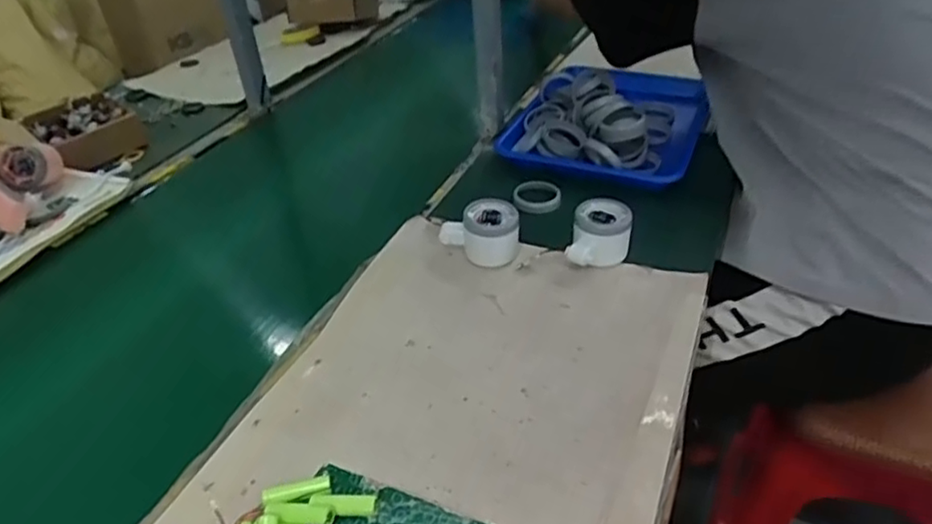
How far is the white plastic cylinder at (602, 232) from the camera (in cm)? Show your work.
Endpoints: (598, 197), (598, 267)
Actual size: about 7.4 cm
Size in the image = 267 - 197 = 70 px
Focal length: about 640 px
Depth = focal length * actual size / size in the image = 640 * 7.4 / 70 = 67.7 cm
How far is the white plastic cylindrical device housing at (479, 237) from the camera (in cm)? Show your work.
Endpoints: (438, 234), (519, 234)
Actual size: about 8.8 cm
Size in the image = 519 - 438 = 81 px
Depth = focal length * actual size / size in the image = 640 * 8.8 / 81 = 69.5 cm
